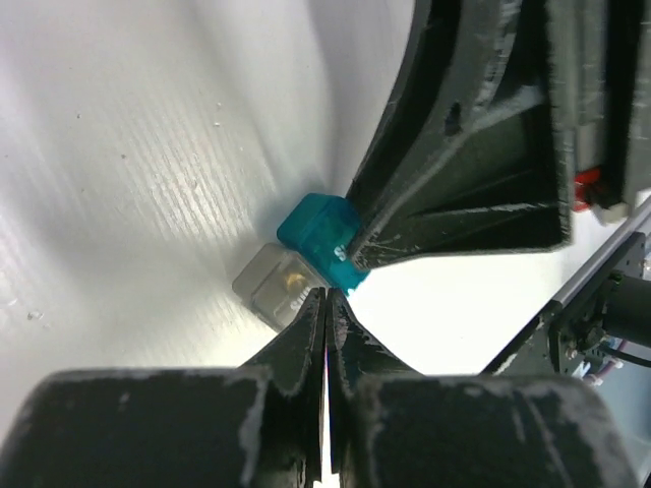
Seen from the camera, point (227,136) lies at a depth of 14.9 centimeters.
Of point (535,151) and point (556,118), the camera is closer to point (556,118).
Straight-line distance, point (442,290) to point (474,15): 18.4 centimeters.
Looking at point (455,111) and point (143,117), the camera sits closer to point (455,111).
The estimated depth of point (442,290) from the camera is 24.8 centimeters.
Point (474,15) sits 8.7 centimeters from the camera.
